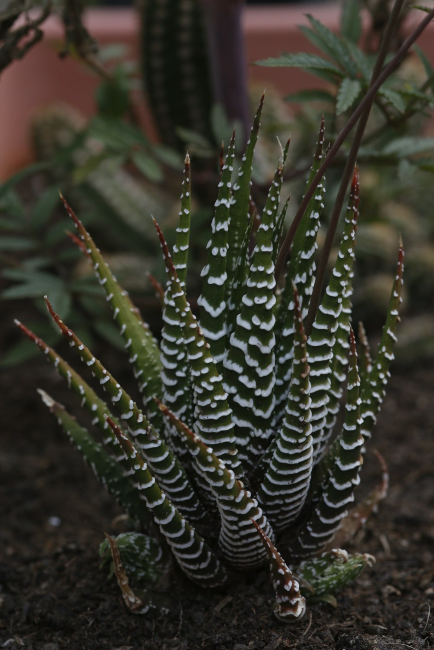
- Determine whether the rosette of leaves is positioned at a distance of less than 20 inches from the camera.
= yes
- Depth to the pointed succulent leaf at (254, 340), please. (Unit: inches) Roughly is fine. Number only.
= 11
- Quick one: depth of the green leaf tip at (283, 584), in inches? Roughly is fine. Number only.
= 11
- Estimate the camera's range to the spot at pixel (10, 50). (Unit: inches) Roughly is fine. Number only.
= 13
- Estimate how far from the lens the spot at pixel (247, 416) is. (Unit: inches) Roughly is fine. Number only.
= 11
